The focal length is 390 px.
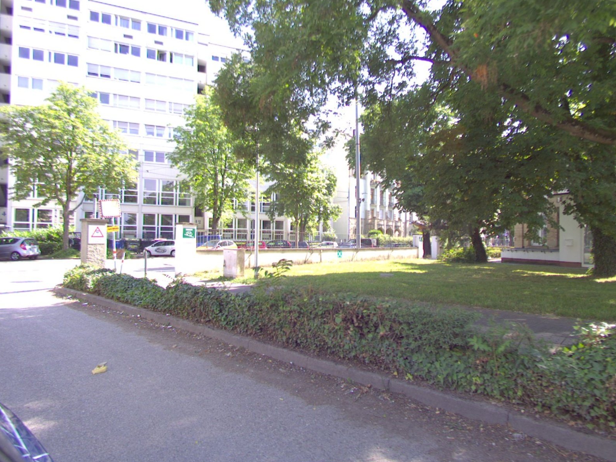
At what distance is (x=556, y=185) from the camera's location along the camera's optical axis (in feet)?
32.6

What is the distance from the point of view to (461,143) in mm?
12013

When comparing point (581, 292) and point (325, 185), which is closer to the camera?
point (581, 292)

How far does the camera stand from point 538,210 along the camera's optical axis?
34.2ft

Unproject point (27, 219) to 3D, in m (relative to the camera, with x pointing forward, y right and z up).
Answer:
(40.78, -28.81, 1.20)

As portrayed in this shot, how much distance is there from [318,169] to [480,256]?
419 inches

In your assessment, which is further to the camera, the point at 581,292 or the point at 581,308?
the point at 581,292

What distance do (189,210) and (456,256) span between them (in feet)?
103

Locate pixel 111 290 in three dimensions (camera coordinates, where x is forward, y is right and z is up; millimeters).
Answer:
(8185, -4060, -1193)

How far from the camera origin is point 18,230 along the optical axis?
37.2 m

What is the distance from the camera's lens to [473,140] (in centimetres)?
1224

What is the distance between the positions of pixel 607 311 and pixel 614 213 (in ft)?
20.0

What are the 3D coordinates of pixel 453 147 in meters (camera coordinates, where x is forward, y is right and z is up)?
(11.86, 4.47, 2.49)

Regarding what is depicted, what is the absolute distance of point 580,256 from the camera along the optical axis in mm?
19332

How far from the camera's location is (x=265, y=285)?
446 inches

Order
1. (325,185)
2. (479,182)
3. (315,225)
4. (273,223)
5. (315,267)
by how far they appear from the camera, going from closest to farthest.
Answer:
1. (479,182)
2. (315,267)
3. (325,185)
4. (273,223)
5. (315,225)

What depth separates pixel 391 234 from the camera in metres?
72.5

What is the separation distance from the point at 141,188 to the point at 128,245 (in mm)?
7904

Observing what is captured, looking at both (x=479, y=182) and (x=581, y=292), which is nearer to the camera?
(x=581, y=292)

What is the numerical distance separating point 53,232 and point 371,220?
156ft

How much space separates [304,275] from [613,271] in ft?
34.2

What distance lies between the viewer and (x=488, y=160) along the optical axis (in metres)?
11.4

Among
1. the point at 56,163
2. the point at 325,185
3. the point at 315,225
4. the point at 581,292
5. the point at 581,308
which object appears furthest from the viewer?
the point at 315,225
